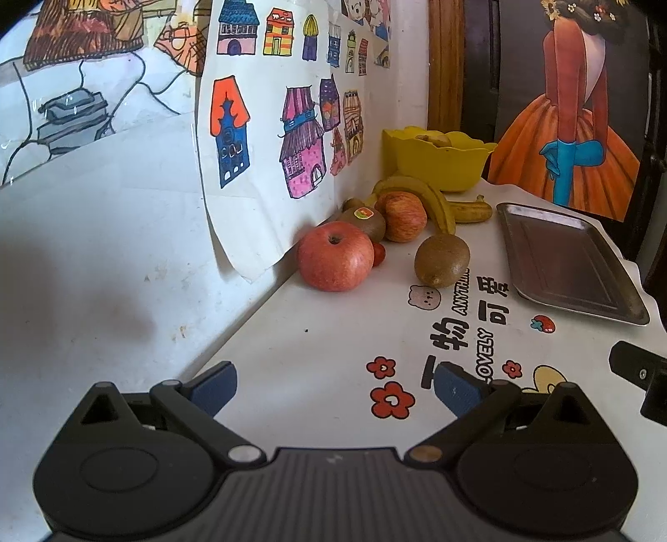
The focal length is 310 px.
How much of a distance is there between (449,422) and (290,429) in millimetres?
106

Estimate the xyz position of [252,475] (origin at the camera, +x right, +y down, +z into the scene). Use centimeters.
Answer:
(-1.6, 3.7, 5.2)

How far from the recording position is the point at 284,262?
314 mm

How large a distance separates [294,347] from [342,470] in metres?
0.190

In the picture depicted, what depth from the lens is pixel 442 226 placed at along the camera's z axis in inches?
15.04

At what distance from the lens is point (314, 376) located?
0.219 m

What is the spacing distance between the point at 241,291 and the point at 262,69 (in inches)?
7.49

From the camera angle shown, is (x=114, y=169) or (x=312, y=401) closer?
(x=114, y=169)

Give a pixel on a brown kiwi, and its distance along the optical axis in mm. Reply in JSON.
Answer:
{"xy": [442, 261], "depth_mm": 286}

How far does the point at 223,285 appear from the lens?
235 millimetres

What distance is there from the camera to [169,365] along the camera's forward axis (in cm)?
19.3

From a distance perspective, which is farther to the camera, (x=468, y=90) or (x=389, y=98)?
(x=468, y=90)

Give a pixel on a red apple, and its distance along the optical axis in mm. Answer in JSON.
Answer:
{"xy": [336, 261], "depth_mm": 271}

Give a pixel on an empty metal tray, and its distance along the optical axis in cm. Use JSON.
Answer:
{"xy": [567, 259], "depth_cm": 35.1}

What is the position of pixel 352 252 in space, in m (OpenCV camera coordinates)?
(0.016, -0.033, 0.275)

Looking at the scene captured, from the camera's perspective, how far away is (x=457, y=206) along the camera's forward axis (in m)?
0.416

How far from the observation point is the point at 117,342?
14.9 centimetres

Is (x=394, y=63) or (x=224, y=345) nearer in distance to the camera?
(x=224, y=345)

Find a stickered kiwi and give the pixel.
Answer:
(364, 221)

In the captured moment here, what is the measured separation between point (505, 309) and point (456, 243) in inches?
3.28

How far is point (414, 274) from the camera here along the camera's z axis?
0.326 meters
